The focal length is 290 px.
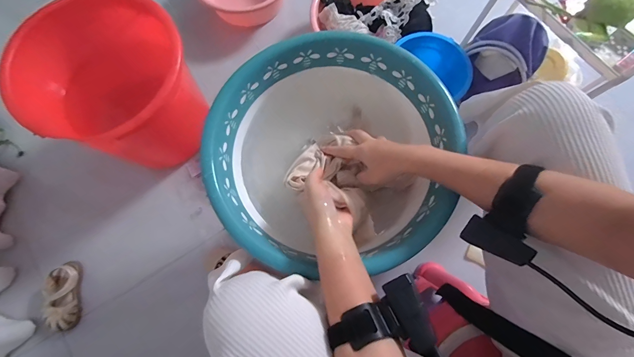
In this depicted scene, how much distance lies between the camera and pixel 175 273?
3.833ft

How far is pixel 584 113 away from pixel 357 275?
32.2 centimetres

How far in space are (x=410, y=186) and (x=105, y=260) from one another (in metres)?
1.026

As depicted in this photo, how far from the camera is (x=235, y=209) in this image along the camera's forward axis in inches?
16.27

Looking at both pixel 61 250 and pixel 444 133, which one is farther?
pixel 61 250

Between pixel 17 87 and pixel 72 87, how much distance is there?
0.321ft

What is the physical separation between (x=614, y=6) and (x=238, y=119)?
71.1cm

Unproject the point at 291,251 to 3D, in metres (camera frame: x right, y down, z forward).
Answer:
(-0.036, 0.101, 0.407)

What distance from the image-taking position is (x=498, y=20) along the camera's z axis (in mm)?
737

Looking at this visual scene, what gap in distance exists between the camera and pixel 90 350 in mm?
736

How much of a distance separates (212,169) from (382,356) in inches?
12.16

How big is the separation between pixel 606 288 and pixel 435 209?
0.191 meters

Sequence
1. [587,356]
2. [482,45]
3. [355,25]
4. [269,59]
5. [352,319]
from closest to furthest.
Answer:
[352,319] → [587,356] → [269,59] → [482,45] → [355,25]

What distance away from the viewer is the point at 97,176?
101.8 centimetres

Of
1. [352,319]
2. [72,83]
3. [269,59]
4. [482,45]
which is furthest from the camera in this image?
[482,45]

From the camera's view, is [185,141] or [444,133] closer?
[444,133]

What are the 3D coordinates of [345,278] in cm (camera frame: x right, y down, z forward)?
(3.1, 11.0, 32.2)

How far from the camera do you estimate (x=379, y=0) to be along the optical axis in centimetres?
86.0

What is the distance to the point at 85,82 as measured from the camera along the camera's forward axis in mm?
671

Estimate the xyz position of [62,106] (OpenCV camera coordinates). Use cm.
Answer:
(-54.3, -15.2, 62.5)

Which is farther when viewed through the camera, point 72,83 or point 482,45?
point 482,45

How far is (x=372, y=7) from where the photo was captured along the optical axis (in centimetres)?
88.2

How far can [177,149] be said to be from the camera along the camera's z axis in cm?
72.6
